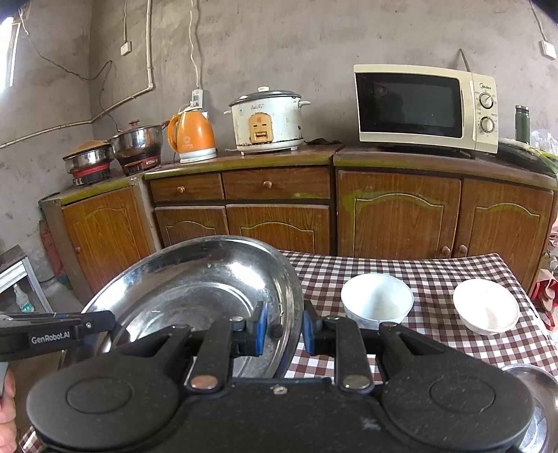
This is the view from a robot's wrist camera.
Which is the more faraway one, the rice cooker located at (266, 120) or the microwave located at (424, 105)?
The rice cooker.
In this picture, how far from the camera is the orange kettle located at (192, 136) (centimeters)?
About 94.6 cm.
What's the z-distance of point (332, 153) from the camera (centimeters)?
About 72.6 cm.
